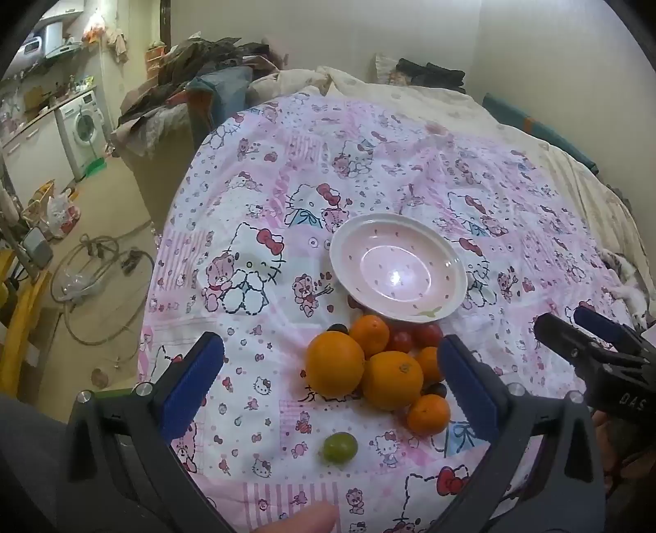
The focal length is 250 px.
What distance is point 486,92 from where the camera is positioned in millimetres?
1151

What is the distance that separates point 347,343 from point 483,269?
0.27 metres

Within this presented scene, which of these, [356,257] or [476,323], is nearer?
[476,323]

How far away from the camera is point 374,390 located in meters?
0.21

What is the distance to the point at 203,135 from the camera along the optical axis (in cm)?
43.4

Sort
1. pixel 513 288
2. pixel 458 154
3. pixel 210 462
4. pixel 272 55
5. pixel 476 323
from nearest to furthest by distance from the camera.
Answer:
pixel 210 462 → pixel 476 323 → pixel 513 288 → pixel 458 154 → pixel 272 55

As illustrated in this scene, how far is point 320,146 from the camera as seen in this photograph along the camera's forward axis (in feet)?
1.80

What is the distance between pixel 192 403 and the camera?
2.80 inches

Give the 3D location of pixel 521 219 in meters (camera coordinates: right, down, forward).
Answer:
(0.420, -0.097, 0.432)

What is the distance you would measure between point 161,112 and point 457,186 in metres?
0.85

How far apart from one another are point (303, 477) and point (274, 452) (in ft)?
0.11

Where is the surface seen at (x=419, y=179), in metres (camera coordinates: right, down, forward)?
(0.191, -0.179, 0.497)

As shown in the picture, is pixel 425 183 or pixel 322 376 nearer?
pixel 322 376

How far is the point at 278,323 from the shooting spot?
26.5 centimetres

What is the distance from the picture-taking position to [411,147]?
0.56 metres

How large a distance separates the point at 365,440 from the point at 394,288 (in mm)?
197

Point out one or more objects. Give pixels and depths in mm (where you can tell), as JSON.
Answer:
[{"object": "cream quilt", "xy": [410, 94], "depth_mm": 1092}, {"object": "empty pink plate", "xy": [398, 267], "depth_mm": 358}, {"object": "small green fruit", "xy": [340, 447], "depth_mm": 171}, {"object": "washing machine", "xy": [83, 126]}]

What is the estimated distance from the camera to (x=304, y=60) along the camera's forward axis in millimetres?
1140
